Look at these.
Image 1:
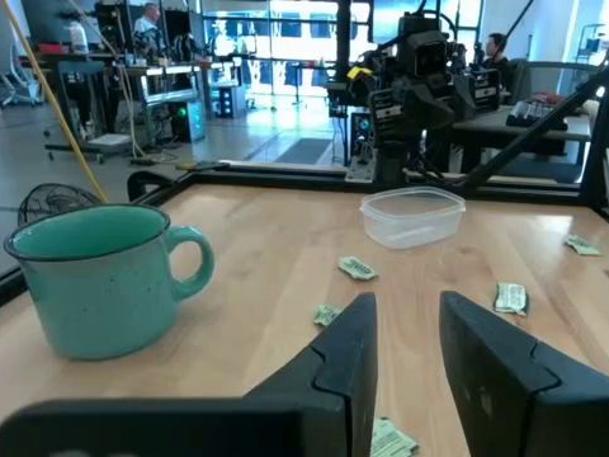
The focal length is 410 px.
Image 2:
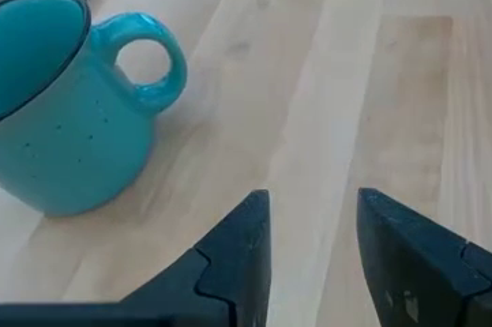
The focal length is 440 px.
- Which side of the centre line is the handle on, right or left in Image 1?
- left
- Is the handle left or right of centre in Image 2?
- left
